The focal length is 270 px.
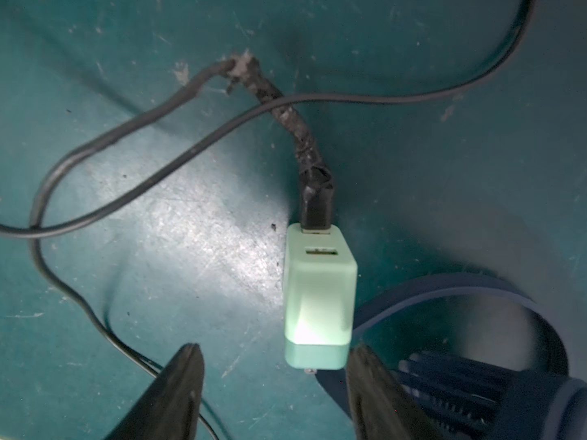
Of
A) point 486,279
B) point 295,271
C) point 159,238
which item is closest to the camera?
point 295,271

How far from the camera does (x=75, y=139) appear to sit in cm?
11.7

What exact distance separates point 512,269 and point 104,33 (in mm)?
226

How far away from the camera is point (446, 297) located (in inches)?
6.42

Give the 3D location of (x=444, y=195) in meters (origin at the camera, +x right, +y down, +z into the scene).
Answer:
(0.074, -0.012, 0.143)

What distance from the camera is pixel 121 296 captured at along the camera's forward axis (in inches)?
5.81

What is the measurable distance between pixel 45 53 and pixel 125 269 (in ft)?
0.327

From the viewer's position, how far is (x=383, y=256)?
0.498ft

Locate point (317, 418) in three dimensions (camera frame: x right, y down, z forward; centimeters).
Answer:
(1.5, 12.2, 19.1)

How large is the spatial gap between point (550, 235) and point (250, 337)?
16.8cm

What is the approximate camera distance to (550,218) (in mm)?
152

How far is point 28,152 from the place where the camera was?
117mm

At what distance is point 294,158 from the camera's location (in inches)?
5.11

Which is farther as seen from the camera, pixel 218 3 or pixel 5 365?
pixel 5 365

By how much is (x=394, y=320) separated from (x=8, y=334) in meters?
0.226

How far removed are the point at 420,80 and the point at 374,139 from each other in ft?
0.096

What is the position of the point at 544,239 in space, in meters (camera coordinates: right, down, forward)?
(0.130, 0.009, 0.156)

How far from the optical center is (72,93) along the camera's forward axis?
0.111 m

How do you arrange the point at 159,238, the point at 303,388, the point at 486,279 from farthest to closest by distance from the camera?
1. the point at 303,388
2. the point at 486,279
3. the point at 159,238

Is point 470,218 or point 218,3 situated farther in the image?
point 470,218

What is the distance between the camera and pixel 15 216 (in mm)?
127

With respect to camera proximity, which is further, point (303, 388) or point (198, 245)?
point (303, 388)

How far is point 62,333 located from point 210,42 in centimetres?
17.2
